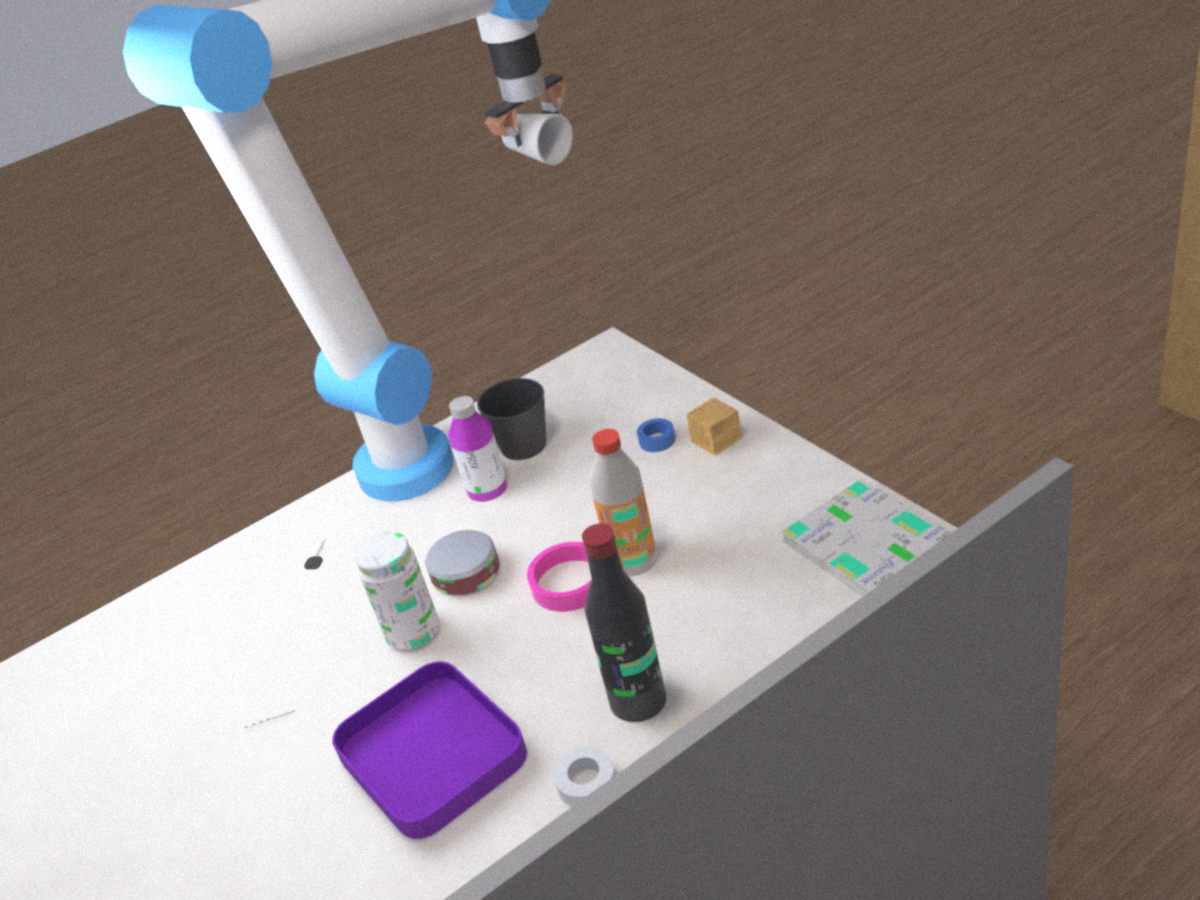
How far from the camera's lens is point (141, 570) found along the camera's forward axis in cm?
285.9

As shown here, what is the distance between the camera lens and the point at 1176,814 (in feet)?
6.26

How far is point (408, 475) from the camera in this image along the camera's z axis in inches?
62.86

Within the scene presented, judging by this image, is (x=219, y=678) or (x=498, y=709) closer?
(x=498, y=709)

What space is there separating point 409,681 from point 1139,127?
10.470 feet

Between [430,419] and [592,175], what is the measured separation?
1330mm

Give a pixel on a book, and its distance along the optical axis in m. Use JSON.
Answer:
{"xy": [863, 536], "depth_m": 1.386}

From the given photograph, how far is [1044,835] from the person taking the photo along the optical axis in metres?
1.56

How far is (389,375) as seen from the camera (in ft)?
4.97

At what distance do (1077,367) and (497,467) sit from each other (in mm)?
1764

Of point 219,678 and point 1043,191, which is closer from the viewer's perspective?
point 219,678

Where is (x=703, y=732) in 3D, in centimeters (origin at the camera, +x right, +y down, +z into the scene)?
(8.6, 23.5, 103.1)

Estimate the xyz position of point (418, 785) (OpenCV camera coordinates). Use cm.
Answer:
(-18.1, 33.5, 123.7)

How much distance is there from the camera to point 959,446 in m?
2.68

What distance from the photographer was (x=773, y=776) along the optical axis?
3.671 ft

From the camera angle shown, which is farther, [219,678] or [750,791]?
[219,678]

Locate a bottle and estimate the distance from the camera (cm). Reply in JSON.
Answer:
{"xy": [621, 632], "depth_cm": 117.5}

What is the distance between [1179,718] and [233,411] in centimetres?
239.6

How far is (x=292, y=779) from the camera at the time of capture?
1277mm
